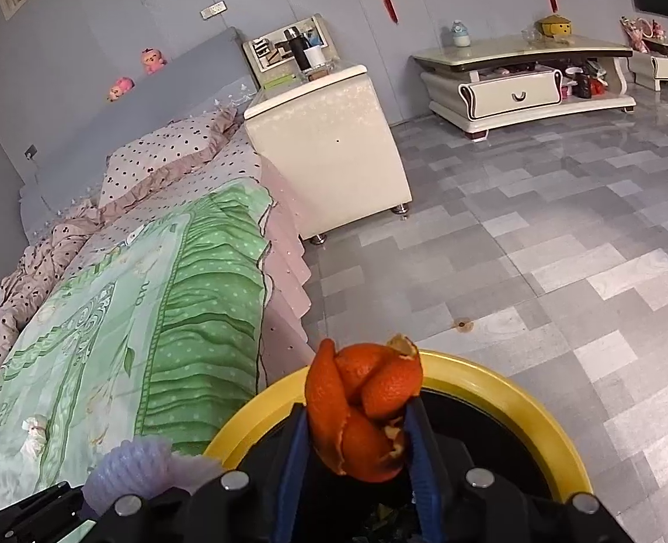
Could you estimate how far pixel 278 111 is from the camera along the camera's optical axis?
116.2 cm

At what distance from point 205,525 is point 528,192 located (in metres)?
1.486

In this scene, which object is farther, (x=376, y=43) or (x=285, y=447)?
(x=376, y=43)

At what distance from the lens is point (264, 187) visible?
989mm

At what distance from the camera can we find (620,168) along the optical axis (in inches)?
46.47

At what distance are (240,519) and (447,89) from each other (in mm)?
2147

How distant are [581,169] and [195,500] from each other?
1.716 meters

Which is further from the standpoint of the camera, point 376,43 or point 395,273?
point 376,43

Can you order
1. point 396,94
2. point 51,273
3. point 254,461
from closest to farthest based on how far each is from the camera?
point 254,461 → point 51,273 → point 396,94

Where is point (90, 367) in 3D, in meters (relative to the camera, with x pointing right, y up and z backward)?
(-0.425, -0.147, -0.500)

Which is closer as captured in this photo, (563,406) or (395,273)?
(563,406)

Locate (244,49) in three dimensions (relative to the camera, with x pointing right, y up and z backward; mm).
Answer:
(-529, 1314, -1761)

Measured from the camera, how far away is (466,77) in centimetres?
158.2

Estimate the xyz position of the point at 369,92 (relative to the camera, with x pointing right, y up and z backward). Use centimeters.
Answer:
(11.2, 62.7, -113.5)

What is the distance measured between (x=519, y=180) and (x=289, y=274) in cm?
106.2

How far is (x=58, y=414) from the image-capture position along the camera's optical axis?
460 mm

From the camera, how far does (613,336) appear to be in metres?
0.691

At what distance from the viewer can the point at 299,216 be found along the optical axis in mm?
1379

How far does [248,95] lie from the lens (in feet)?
5.821

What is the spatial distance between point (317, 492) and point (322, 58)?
171.7 cm

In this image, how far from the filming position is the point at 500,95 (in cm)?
158.6

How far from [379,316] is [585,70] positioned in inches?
83.18

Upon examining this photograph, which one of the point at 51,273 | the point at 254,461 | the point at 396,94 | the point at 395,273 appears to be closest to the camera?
the point at 254,461
